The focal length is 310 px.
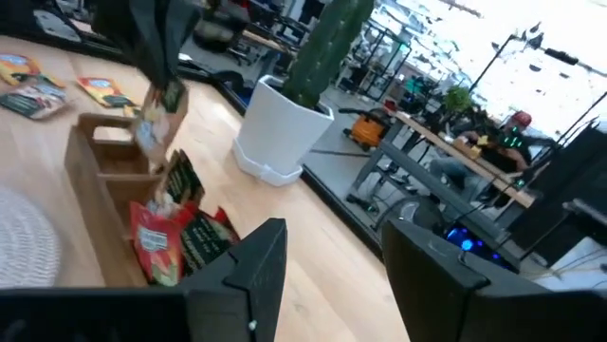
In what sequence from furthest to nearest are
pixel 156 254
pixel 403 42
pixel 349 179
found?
pixel 403 42 → pixel 349 179 → pixel 156 254

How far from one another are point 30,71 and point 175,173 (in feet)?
1.019

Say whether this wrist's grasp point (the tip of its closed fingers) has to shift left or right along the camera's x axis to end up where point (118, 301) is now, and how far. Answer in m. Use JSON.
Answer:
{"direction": "left", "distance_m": 0.032}

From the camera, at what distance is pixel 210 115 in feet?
1.995

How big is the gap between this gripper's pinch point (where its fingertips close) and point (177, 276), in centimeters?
14.6

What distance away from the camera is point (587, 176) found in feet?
7.271

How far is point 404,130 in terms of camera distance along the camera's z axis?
2832 millimetres

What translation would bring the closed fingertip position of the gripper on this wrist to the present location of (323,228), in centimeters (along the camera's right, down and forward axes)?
(2.0, 7.0, 37.4)

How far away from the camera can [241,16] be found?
0.300m

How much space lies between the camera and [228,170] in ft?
1.576

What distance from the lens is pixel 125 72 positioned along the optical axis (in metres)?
0.569

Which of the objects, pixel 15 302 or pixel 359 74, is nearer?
pixel 15 302

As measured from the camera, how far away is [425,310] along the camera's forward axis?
7.6cm

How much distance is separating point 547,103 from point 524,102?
208 millimetres

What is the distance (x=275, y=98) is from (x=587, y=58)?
396.5 centimetres

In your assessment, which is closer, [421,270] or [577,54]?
[421,270]

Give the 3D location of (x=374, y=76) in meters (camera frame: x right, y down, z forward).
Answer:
(1.033, -1.415, 4.545)

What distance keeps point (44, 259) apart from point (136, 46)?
0.585 ft

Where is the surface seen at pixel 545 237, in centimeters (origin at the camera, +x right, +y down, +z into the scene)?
(178.4, 48.7, 224.3)

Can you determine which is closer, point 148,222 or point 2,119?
point 148,222

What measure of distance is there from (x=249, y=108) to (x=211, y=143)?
0.315ft

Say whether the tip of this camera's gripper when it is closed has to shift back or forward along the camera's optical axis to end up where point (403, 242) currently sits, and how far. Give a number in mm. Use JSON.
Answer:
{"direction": "back", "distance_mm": 22}

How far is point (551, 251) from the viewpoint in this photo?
7.452ft

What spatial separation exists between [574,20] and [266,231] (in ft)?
14.407

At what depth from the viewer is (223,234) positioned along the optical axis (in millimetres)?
238

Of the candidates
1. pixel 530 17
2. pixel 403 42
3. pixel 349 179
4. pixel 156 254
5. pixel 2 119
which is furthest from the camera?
pixel 403 42

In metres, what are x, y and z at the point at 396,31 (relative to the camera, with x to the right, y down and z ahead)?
(1.319, -1.999, 4.357)
